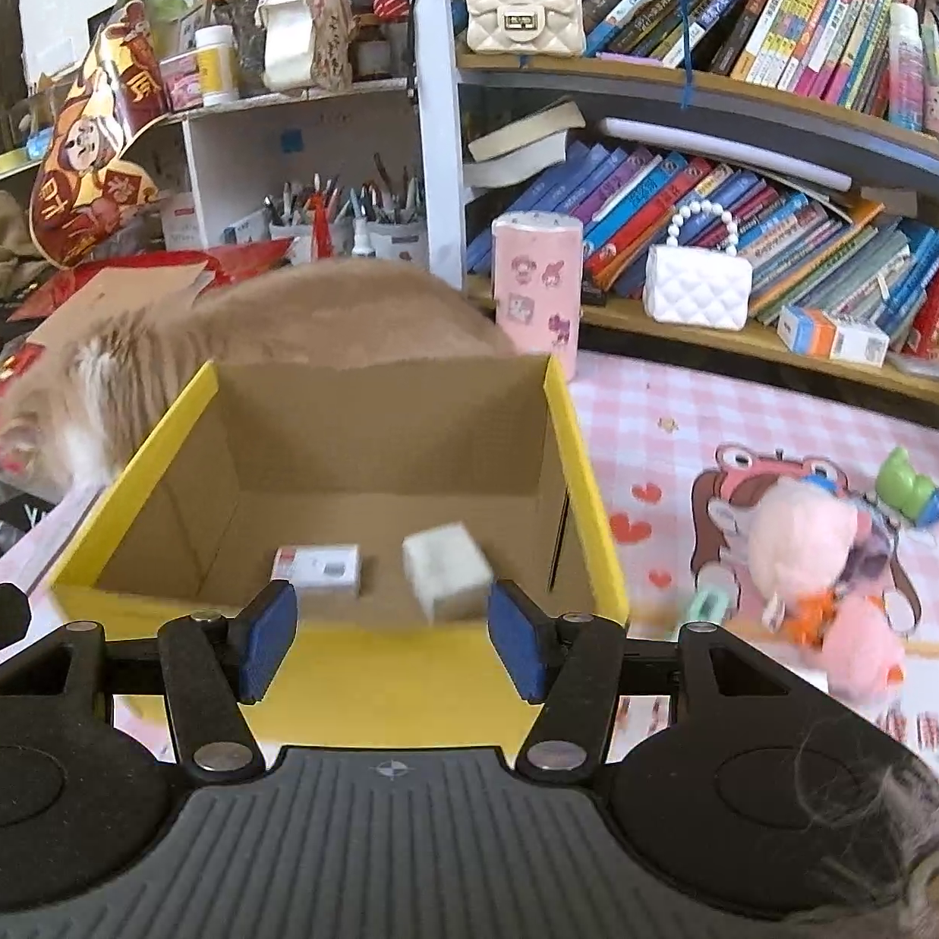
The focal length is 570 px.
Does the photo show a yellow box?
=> yep
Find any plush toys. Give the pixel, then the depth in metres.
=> (820, 568), 0.267 metres
